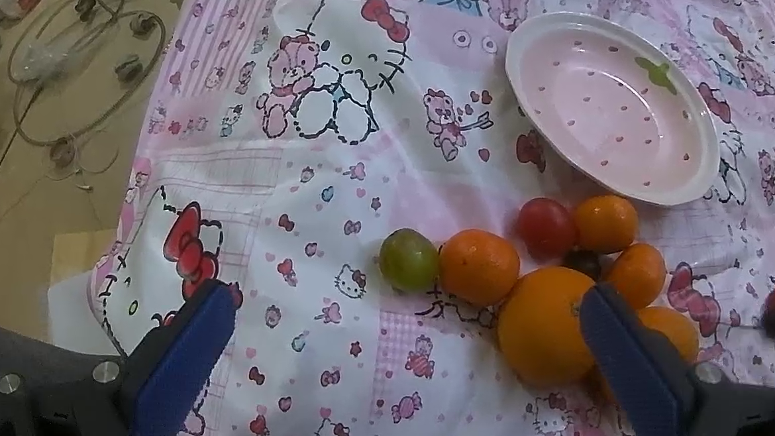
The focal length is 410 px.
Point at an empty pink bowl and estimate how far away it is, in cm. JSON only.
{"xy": [616, 108], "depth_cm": 31.0}
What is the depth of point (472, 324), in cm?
20.9
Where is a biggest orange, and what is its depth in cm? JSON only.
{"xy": [543, 327], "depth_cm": 17.9}
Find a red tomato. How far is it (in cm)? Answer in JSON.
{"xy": [546, 227], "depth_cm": 22.6}
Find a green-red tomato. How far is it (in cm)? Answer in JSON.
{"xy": [409, 260], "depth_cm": 20.0}
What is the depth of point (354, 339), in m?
0.186
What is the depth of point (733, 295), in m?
0.219
